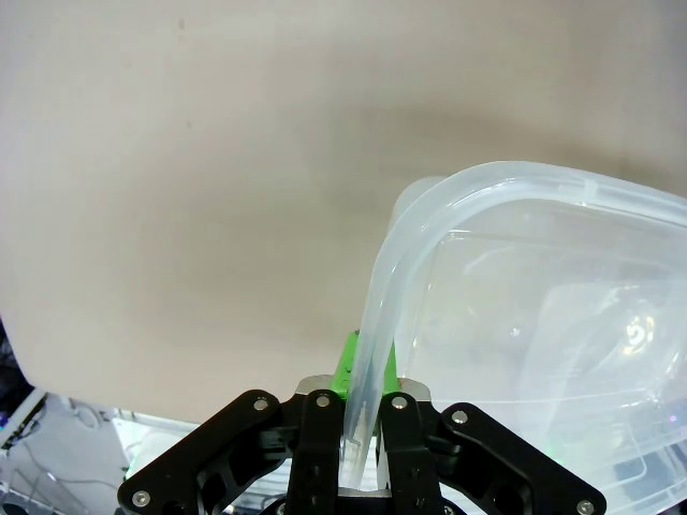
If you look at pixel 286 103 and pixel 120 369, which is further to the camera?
pixel 120 369

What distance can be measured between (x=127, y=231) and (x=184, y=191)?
7.6 cm

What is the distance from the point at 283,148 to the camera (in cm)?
30.9

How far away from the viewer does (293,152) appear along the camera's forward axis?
310 mm

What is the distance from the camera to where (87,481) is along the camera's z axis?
5.887ft

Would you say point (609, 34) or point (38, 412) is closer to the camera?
point (609, 34)

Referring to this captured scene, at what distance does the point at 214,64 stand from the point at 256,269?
185mm

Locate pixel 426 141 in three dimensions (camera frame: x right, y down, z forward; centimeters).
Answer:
(6.8, -10.0, 30.5)

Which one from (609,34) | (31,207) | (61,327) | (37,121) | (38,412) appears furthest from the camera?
(38,412)

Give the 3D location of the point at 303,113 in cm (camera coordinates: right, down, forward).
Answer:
(-3.2, -12.1, 29.8)

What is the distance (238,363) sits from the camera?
0.387 m

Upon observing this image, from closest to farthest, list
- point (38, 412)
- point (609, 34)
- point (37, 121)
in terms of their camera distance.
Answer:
point (609, 34), point (37, 121), point (38, 412)

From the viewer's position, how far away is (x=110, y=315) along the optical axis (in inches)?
14.54

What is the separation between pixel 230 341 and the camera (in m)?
0.377

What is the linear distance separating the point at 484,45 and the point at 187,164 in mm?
272

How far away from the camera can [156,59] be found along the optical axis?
27.7 cm

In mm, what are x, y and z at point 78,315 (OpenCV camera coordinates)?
(-302, 60, 371)

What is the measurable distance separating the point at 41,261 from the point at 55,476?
2632mm

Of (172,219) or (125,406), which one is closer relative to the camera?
(172,219)

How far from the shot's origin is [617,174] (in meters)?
0.309

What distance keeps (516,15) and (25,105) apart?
0.483 meters

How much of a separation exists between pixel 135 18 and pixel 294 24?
148mm

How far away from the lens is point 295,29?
0.892 ft
